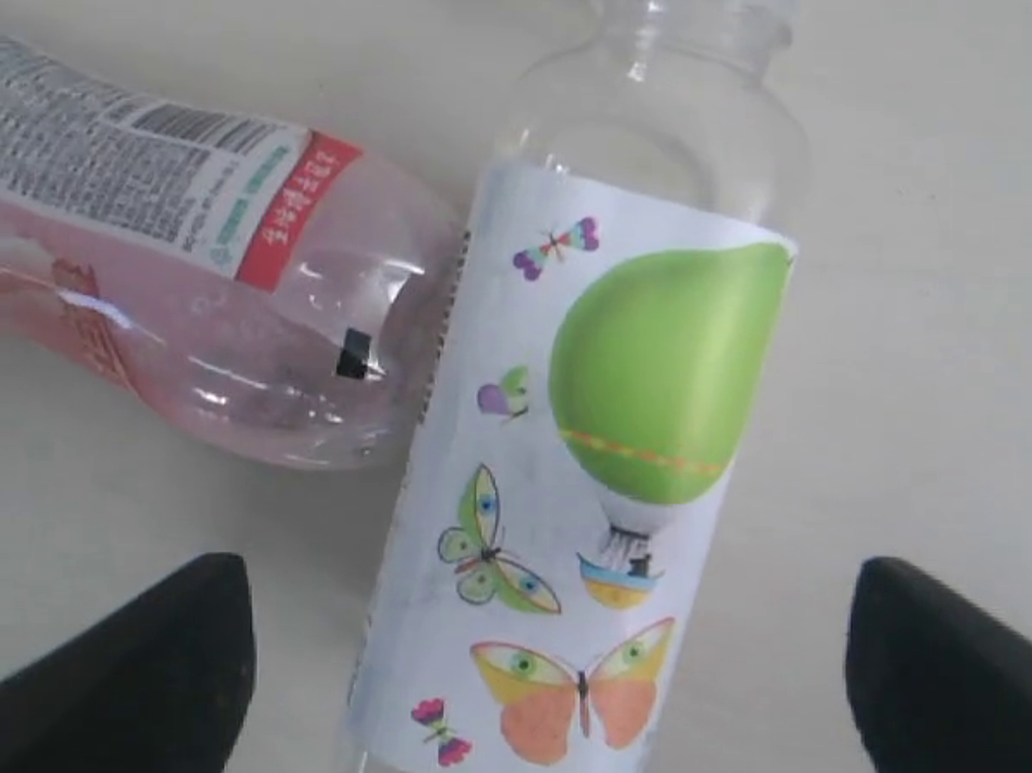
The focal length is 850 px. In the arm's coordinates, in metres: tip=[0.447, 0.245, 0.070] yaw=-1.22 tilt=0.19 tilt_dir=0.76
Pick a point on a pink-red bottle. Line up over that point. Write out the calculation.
Pink-red bottle: at (207, 295)
Going straight down, the gripper lands at: (569, 540)
Gap right in the image: about -0.067 m
Gap up in the image: about 0.041 m
Image right, in the arm's axes = (cos(yaw), sin(yaw)) = (cos(-1.22), sin(-1.22)) = (0.344, -0.939)
Image up, in the arm's axes = (-sin(yaw), cos(yaw)) = (0.939, 0.344)
Move = gap right * image right + gap up * image up = -0.067 * (0.344, -0.939) + 0.041 * (0.939, 0.344) = (0.015, 0.077) m
Goal = tip + move = (0.447, 0.245) + (0.015, 0.077) = (0.462, 0.322) m
Distance to move = sqrt(0.015^2 + 0.077^2) = 0.078 m
Lined up already (within 0.02 m)? 0.078 >= 0.02, so no
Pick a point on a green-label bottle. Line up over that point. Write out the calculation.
Green-label bottle: at (596, 501)
Going straight down, the gripper lands at: (569, 540)
Gap right in the image: about 0.004 m
Gap up in the image: about 0.008 m
Image right, in the arm's axes = (cos(yaw), sin(yaw)) = (cos(-1.22), sin(-1.22)) = (0.344, -0.939)
Image up, in the arm's axes = (-sin(yaw), cos(yaw)) = (0.939, 0.344)
Move = gap right * image right + gap up * image up = 0.004 * (0.344, -0.939) + 0.008 * (0.939, 0.344) = (0.009, -0.001) m
Goal = tip + move = (0.447, 0.245) + (0.009, -0.001) = (0.456, 0.244) m
Distance to move = sqrt(0.009^2 + (-0.001)^2) = 0.009 m
Lined up already (within 0.02 m)? 0.009 < 0.02, so yes
